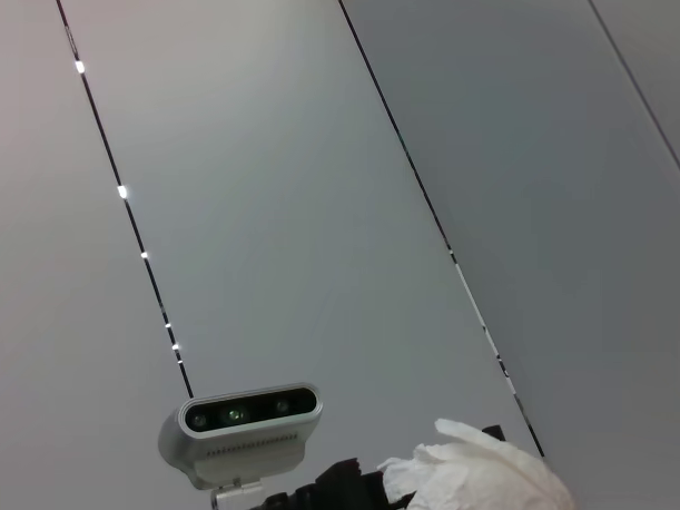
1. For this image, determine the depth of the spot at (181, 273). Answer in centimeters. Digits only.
89.3
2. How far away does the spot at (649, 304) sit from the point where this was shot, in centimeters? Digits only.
67.3
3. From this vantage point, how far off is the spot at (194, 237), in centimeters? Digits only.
91.1
